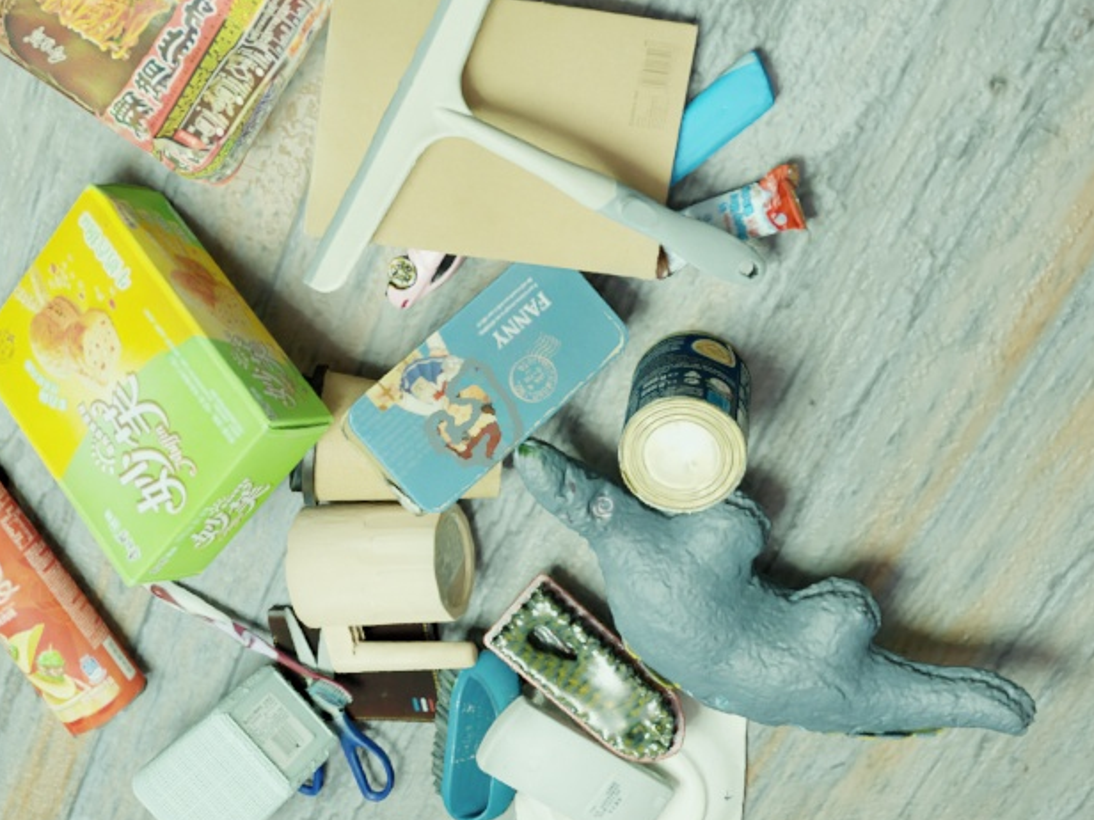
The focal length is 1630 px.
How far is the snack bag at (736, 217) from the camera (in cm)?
97.5
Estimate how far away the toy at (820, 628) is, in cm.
103.5
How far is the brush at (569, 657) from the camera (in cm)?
108.4
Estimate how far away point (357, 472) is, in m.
1.006
